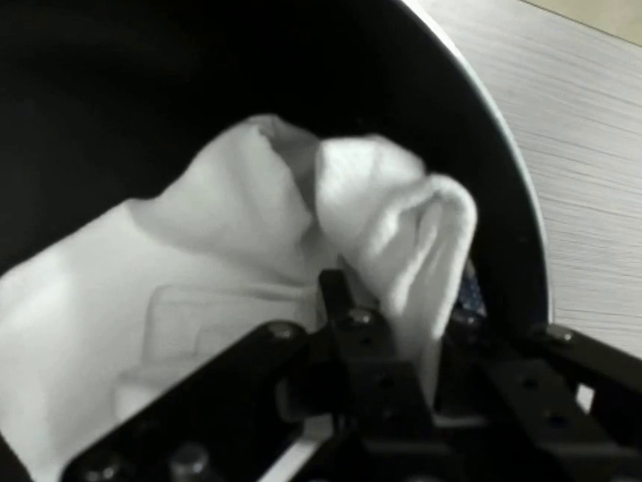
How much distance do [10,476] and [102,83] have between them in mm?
159

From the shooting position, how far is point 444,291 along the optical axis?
13.3 centimetres

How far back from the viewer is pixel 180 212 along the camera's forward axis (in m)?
0.185

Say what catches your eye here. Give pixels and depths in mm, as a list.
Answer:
- white towel [208,264]: 183 mm

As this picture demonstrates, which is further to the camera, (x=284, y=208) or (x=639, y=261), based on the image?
(x=639, y=261)

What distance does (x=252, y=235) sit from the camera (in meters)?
0.179

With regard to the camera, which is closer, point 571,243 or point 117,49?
point 117,49

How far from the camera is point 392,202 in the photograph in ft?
0.492

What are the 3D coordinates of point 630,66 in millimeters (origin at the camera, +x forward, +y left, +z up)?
(278, -149, 85)

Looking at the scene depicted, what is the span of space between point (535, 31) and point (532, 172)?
0.212 ft

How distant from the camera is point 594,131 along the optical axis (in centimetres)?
28.2

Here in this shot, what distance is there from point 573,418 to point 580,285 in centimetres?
24.1

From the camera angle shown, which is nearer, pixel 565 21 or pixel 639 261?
pixel 565 21

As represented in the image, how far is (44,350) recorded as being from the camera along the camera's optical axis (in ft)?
0.589

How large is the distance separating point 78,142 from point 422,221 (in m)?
0.123

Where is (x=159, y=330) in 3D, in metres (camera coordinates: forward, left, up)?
(0.176, 0.053, -0.029)

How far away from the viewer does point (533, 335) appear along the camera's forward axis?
5.03 inches

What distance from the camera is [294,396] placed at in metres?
0.119
